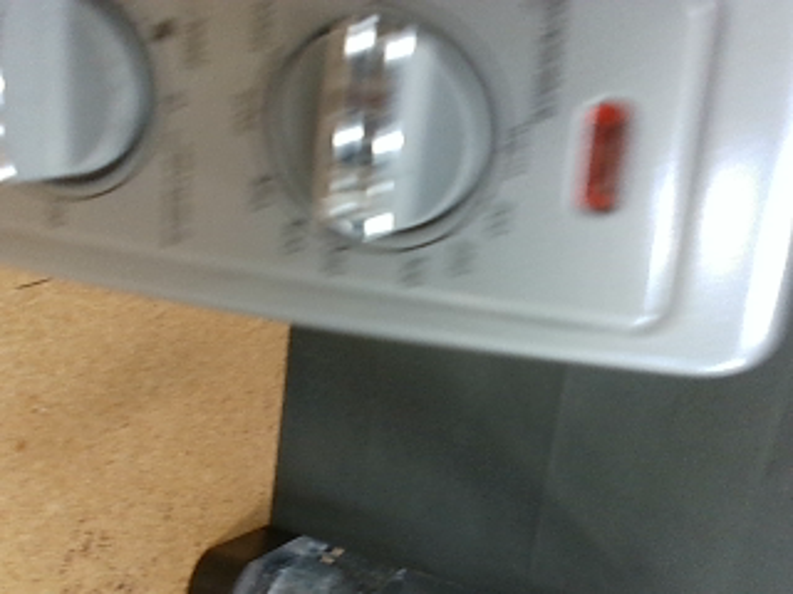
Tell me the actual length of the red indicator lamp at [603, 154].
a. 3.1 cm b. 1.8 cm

b

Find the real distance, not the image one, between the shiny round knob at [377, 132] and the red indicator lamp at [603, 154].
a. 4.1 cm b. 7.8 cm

a

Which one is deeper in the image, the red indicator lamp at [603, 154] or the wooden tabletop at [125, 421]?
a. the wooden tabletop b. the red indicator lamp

a

